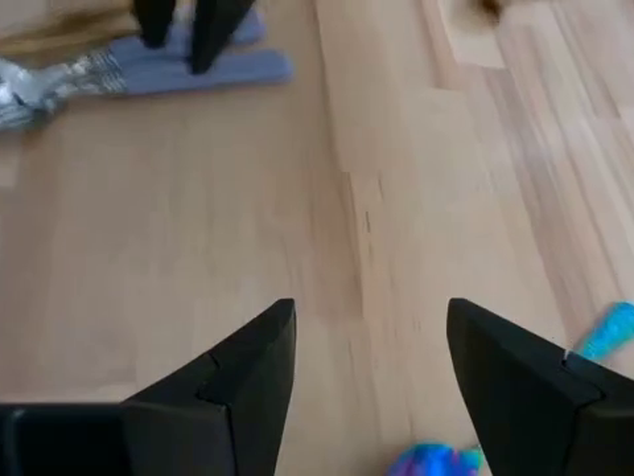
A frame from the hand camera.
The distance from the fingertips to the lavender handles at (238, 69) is 16cm.
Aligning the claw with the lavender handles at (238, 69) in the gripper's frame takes 6cm to the left and 6cm up.
